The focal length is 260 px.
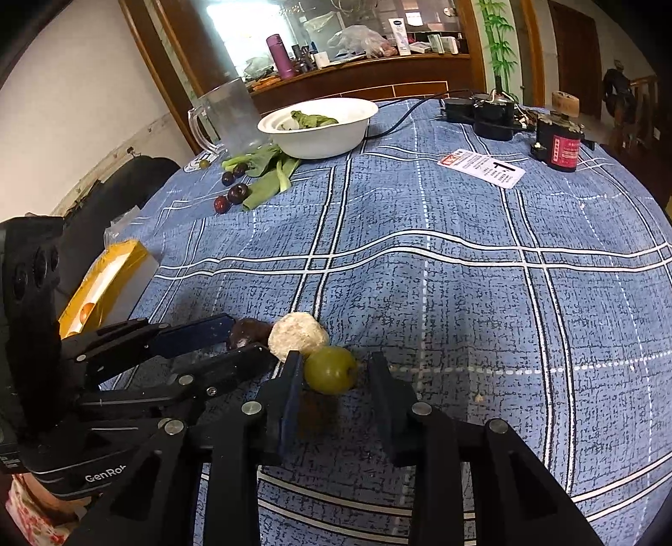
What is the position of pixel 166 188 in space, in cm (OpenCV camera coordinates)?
(-37.7, -19.6, 47.3)

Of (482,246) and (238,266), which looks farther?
(238,266)

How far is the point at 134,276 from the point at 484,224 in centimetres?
33.9

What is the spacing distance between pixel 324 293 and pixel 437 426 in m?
0.112

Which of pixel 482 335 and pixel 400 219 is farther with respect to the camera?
pixel 400 219

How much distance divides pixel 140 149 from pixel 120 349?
1641 mm

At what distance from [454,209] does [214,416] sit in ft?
0.721

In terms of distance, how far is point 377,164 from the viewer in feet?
0.855

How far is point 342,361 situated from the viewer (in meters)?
0.112

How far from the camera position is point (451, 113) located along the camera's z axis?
30.0 centimetres

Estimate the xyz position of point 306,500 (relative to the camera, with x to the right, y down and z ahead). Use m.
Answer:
(-0.014, 0.104, 0.085)

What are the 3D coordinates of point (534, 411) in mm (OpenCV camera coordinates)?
(94, 63, 82)

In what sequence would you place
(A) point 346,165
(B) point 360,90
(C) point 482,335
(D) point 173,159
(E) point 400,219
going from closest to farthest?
(C) point 482,335
(E) point 400,219
(A) point 346,165
(B) point 360,90
(D) point 173,159

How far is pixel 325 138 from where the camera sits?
0.856 ft

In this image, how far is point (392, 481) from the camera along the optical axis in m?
0.083

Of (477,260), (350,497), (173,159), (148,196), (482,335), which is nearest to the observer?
(350,497)

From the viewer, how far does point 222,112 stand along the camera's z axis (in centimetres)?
33.5

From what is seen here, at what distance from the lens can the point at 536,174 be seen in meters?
0.190

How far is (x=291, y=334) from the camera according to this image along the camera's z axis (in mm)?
132

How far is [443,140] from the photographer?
271 millimetres

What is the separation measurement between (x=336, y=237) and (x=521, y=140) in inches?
11.26

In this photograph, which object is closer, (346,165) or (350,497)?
(350,497)

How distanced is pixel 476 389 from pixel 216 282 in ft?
0.660
